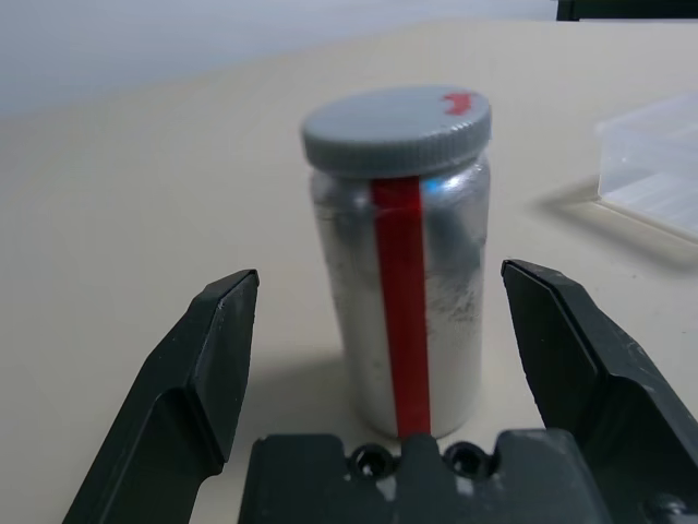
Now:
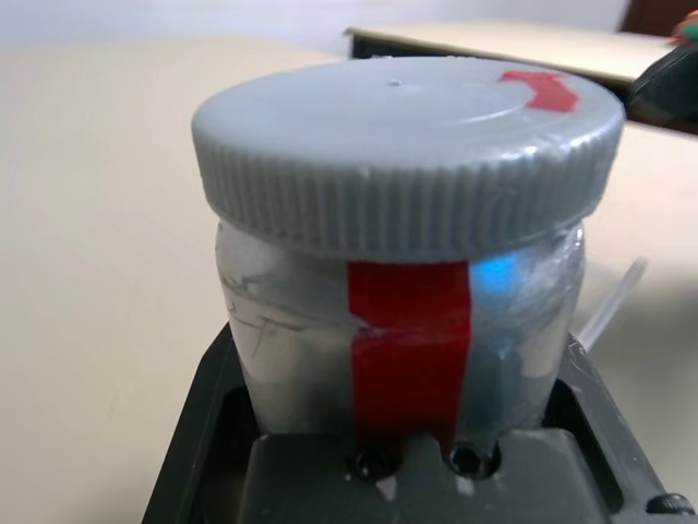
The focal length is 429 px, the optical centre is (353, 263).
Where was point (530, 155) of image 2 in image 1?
moved
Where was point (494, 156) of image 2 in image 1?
moved
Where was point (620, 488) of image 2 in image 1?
on the gripper
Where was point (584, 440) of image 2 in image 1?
on the gripper
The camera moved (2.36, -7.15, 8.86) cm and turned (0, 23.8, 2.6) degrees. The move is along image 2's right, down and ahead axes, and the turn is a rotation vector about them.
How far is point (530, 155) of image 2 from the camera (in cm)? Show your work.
Same point in image 1: it moved, so can't triangulate
Depth: about 4.9 cm
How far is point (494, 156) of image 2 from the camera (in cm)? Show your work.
Same point in image 1: it moved, so can't triangulate
Depth: about 4.8 cm
